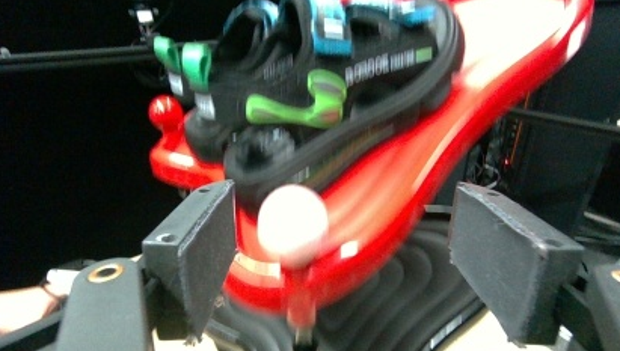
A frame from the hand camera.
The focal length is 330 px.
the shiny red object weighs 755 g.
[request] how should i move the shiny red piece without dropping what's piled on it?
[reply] keep it level and move slowly
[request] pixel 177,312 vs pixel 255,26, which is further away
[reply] pixel 255,26
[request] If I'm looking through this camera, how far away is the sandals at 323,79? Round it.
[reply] 7 inches
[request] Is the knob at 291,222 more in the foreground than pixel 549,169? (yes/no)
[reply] yes
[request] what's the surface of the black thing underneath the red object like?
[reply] it has curvy, wavy ridges running across it.
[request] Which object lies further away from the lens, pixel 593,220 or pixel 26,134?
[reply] pixel 593,220
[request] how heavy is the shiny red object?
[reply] 755 g
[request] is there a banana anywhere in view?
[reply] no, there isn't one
